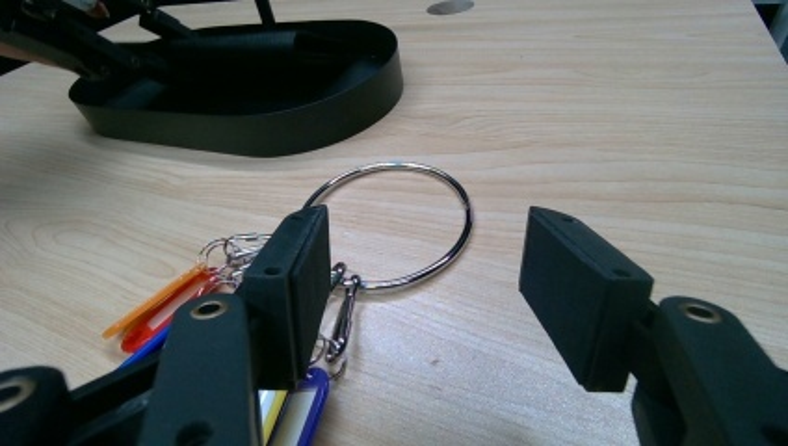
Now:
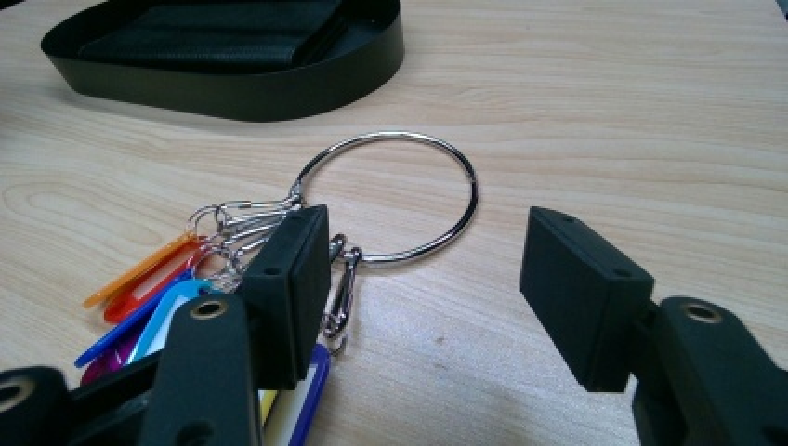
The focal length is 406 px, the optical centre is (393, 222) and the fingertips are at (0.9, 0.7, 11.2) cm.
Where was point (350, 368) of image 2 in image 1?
[349, 391]
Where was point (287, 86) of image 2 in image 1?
[293, 121]
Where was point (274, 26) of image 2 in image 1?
[282, 67]
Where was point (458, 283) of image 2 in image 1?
[452, 306]
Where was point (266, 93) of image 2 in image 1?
[273, 130]
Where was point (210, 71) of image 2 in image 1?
[223, 111]
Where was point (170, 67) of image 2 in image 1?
[184, 109]
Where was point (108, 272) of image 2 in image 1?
[126, 304]
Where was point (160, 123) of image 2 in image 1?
[176, 161]
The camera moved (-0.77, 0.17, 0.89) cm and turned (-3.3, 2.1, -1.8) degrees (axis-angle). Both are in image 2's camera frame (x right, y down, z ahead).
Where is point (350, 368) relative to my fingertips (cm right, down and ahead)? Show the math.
Same point in image 1: (349, 391)
Lens distortion: small
Without the rotation = (349, 391) rotated by (3.3, -2.1, 1.8) degrees = (330, 363)
Disparity in x = 330 - 350 = -20 px
Pixels from centre = 330 - 393 = -63 px
Depth = (focal length × move right - pixels from centre × move ahead) / disparity = (406 × (-0.77) - (-63) × 0.89) / (-20) = (-312.62 - (-56.07)) / (-20) = -256.55 / (-20) = 12.8 cm
Right of the camera = (x - centre x) × depth / focal length = (350 - 393) × 12.8 / 406 = -1.4 cm
Down from the camera = (y - centre y) × depth / focal length = (368 - 222) × 12.8 / 406 = 4.6 cm
From the fingertips = (right, down, depth) - fingertips = (-1.4, 4.6, 12.8) - (0.9, 0.7, 11.2) = (-2.3, 3.9, 1.6) cm
Between the fingers? no
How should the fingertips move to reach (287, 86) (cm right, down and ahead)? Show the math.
Same point in image 1: (293, 121)
Lens distortion: small
Without the rotation = (293, 121) rotated by (3.3, -2.1, 1.8) degrees = (279, 91)
Disparity in x = 279 - 287 = -8 px, too small to triangulate
Depth by eye ≈ 22.8 cm
Right of the camera = (x - centre x) × depth / focal length = (287 - 393) × 22.8 / 406 = -6.0 cm
Down from the camera = (y - centre y) × depth / focal length = (86 - 222) × 22.8 / 406 = -7.6 cm
From the fingertips = (right, down, depth) - fingertips = (-6.0, -7.6, 22.8) - (0.9, 0.7, 11.2) = (-6.9, -8.3, 11.6) cm
Between the fingers? no
